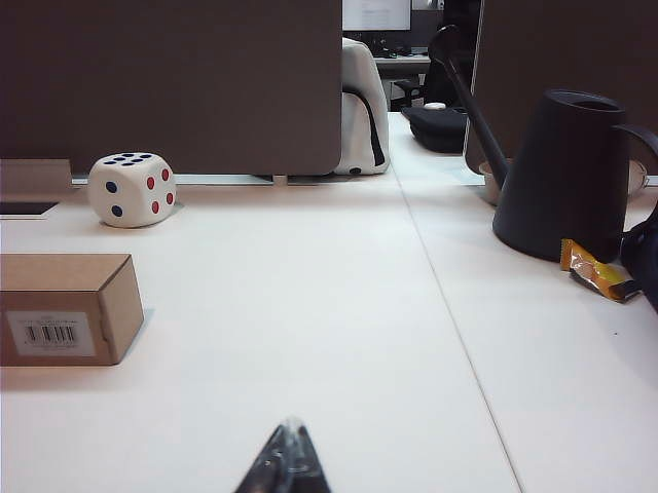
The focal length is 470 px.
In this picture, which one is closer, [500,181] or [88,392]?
[88,392]

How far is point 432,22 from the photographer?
12.740ft

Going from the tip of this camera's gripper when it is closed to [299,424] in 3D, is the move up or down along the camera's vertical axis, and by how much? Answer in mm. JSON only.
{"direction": "down", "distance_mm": 83}

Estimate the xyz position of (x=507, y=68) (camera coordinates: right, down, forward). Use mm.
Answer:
(247, -253, 673)

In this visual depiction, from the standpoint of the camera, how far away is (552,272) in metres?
0.505

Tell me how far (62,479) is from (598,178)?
0.524 m

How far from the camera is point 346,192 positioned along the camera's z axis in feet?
2.451

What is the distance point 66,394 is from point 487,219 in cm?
52.6

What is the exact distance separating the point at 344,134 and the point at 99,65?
37.6 cm

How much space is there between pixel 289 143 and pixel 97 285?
449mm

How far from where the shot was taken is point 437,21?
3.886m

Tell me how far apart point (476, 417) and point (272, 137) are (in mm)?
541

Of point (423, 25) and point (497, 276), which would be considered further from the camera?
point (423, 25)

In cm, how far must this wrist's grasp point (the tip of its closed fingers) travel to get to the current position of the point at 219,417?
24.5

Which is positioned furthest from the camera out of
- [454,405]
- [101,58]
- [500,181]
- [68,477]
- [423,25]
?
[423,25]

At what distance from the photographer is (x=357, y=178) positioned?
2.683 ft

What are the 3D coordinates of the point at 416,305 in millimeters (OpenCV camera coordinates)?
(78, 58, 446)

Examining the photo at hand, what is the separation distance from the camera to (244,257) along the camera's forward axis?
21.09 inches

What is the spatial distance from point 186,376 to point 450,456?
197 millimetres

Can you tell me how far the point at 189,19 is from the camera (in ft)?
2.148

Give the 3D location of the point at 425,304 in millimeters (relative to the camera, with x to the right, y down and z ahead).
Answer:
(86, 57, 446)

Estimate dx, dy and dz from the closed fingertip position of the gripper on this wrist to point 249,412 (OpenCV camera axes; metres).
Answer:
(-0.050, 0.078, 0.226)

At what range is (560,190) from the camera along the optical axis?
0.503 metres

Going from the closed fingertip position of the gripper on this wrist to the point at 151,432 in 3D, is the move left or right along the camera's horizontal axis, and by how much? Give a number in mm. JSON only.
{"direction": "left", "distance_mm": 110}

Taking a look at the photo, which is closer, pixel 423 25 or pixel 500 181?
pixel 500 181

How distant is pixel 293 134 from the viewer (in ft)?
2.402

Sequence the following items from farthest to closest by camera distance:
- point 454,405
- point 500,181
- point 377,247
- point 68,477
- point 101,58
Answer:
1. point 101,58
2. point 500,181
3. point 377,247
4. point 454,405
5. point 68,477
